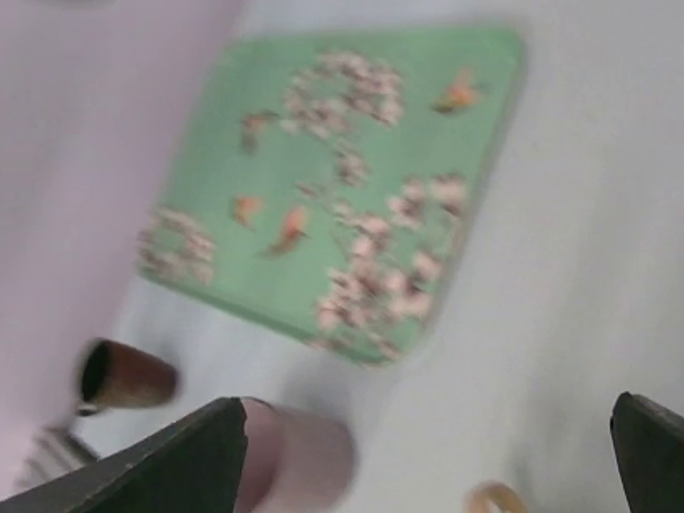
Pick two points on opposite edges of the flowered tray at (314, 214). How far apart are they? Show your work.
Real size ≈ 31.0 cm
Edge pixels: (268, 325), (385, 32)
Size in pixels = √((385 - 268)² + (325 - 32)²) = 315 px
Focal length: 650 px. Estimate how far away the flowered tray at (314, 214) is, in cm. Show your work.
Distance from the camera = focal length × real size / size in pixels = 650 × 31.0 / 315 = 64.0 cm
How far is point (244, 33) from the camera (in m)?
0.79
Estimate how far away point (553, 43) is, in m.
0.52
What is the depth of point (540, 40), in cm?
52.6
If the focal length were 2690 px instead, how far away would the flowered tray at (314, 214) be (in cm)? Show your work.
Distance from the camera = focal length × real size / size in pixels = 2690 × 31.0 / 315 = 264.7 cm
